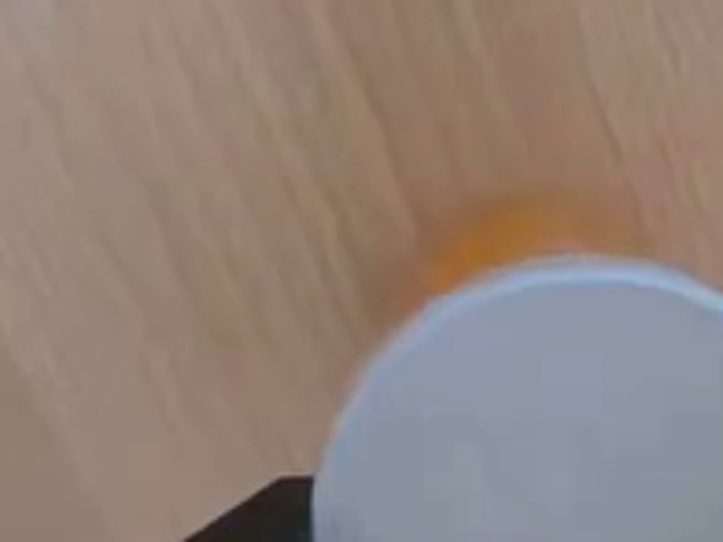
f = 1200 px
Ranking point <640, 271> and point <108, 186> by depth, the farther comes out as point <108, 186>.
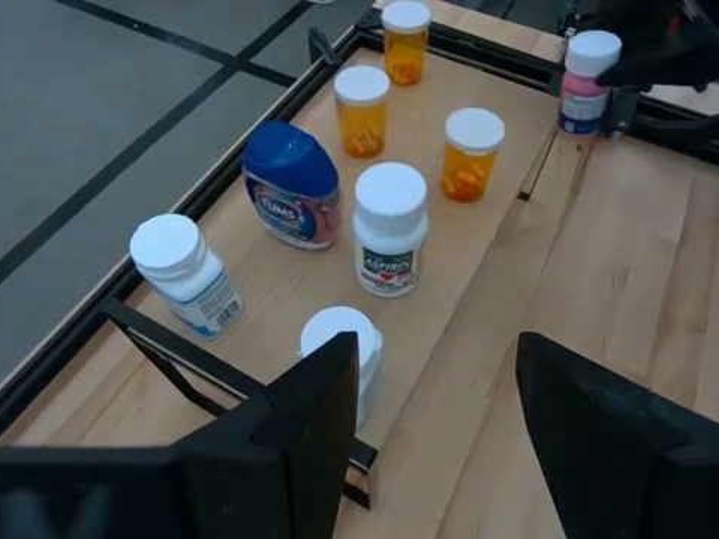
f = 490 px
Ranking point <456, 304> and point <140, 463> by depth, the farther comes out as point <456, 304>.
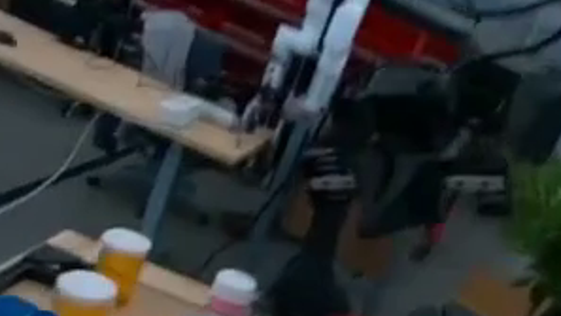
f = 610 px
Ranking point <65, 178> and point <293, 87> by depth, the farther comes out as point <65, 178>.
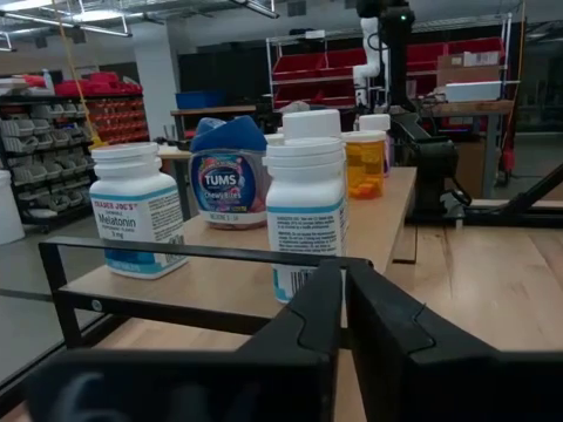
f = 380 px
Ranking point <8, 170> and point <100, 22> by depth, the farther comes out as point <100, 22>.
